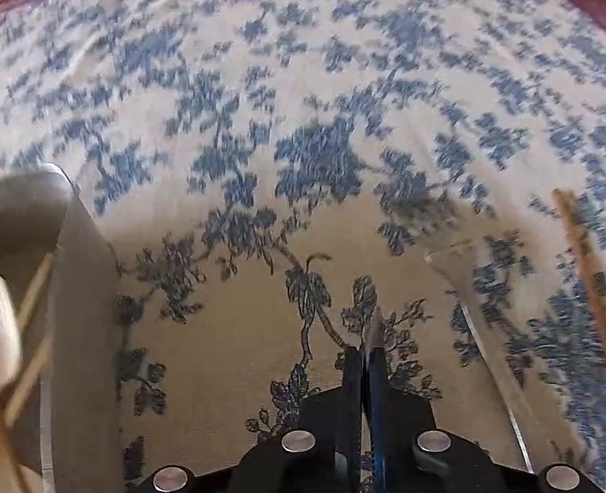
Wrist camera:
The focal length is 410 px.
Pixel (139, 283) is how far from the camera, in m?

approx. 0.182 m

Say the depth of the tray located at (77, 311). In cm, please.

approx. 13.1 cm

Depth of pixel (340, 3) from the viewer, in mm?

approx. 361 mm

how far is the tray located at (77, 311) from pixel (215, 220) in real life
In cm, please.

approx. 8.8 cm

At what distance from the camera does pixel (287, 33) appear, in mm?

approx. 317 mm

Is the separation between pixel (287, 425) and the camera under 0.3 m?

yes

